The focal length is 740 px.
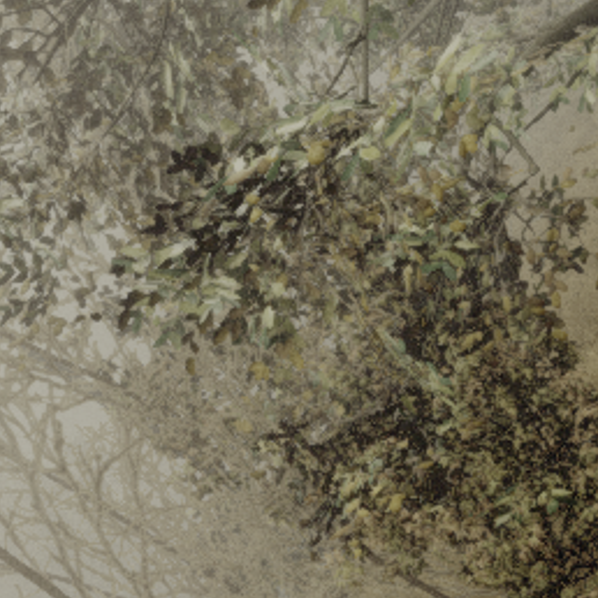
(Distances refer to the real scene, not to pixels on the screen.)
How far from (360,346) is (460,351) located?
2.80 feet

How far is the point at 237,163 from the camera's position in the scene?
12.9 feet

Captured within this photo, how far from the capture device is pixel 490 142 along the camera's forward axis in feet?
25.3

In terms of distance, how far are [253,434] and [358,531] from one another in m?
2.40

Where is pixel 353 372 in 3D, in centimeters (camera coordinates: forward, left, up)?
(735, -48, -75)

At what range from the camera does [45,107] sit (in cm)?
563

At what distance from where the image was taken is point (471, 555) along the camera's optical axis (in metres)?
5.97

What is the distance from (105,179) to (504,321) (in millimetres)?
3607

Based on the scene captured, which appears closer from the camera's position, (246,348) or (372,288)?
(372,288)

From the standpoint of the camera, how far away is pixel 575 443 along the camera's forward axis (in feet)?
21.7

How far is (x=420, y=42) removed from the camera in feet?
35.8

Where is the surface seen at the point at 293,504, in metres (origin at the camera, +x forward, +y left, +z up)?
(7.25, 0.07, -2.05)

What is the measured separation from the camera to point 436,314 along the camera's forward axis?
23.6 feet

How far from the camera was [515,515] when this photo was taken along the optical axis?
5984 millimetres

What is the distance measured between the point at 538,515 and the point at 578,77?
4006 millimetres

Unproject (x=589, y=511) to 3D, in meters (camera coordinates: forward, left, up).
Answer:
(5.86, -2.13, -1.64)

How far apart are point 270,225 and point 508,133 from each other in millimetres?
2892

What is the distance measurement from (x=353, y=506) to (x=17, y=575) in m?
31.9

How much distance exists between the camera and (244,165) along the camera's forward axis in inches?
169
